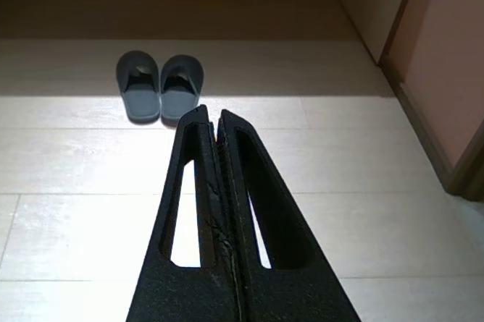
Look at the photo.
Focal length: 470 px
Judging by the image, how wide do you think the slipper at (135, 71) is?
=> 9.8 centimeters
